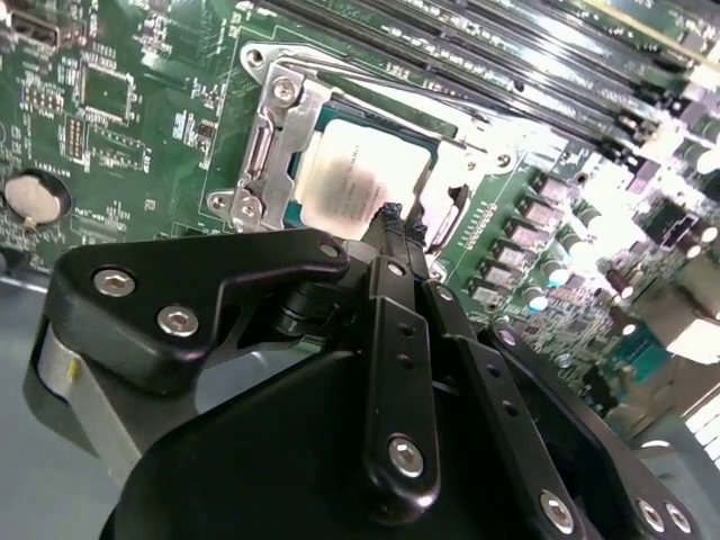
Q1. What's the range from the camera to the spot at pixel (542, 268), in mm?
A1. 190 mm.

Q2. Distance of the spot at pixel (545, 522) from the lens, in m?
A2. 0.062 m.

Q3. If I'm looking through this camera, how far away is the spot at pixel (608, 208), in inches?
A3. 6.9 in.

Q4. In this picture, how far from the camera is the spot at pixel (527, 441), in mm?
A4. 76 mm.

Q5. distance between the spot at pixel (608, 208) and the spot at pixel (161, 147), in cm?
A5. 17.2 cm.

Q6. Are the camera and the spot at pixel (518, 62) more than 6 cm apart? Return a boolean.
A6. True

